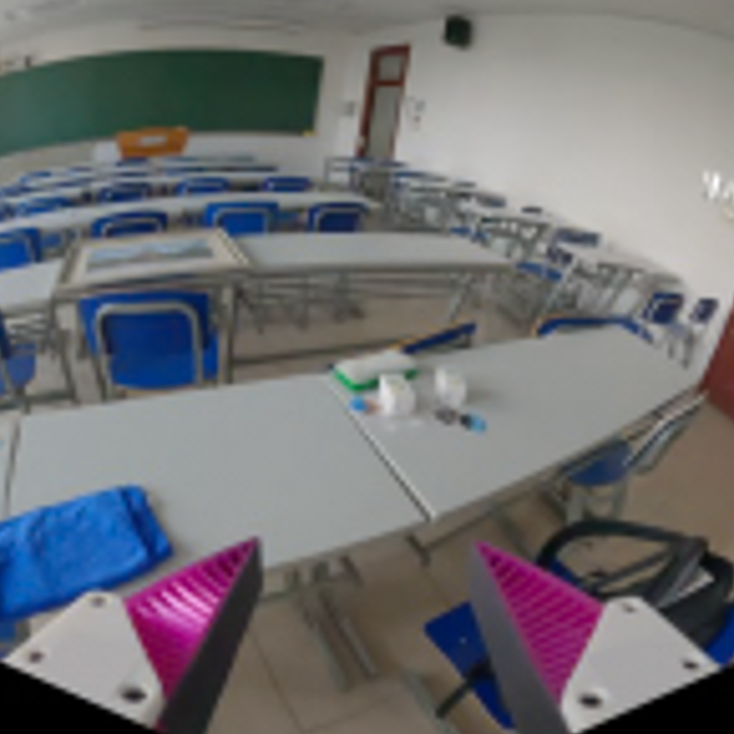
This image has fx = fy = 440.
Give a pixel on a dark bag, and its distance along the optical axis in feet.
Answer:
(615,559), 4.8 ft
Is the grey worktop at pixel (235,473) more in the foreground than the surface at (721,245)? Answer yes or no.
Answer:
Yes.
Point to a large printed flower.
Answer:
Not visible.
